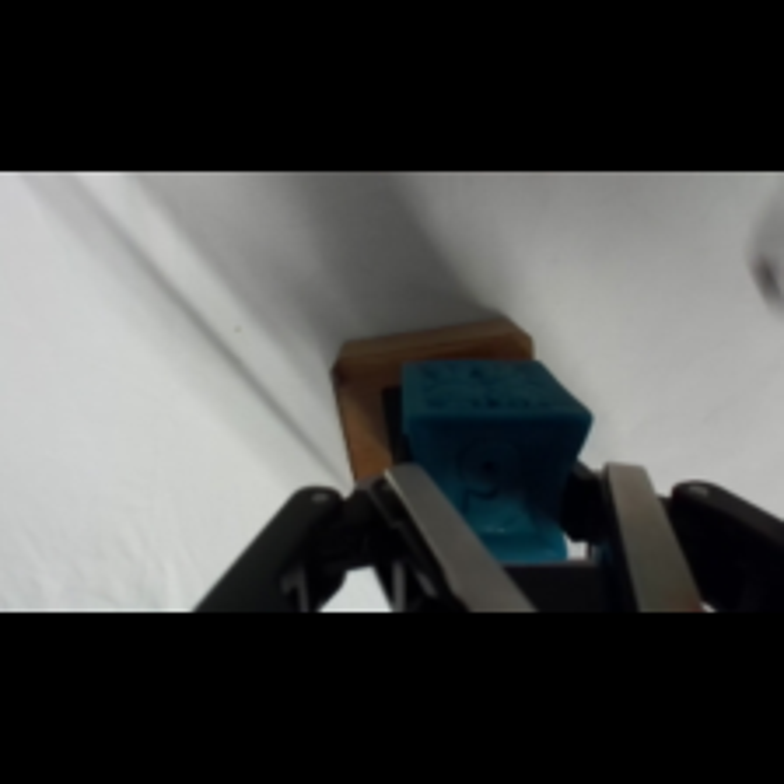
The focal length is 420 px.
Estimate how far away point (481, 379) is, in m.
0.15
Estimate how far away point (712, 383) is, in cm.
22.2
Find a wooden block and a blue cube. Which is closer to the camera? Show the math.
Wooden block: at (362, 372), depth ≈ 18.3 cm
Blue cube: at (502, 442), depth ≈ 12.4 cm
Comparison: 12.4 < 18.3
Answer: blue cube
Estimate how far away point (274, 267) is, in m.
0.20
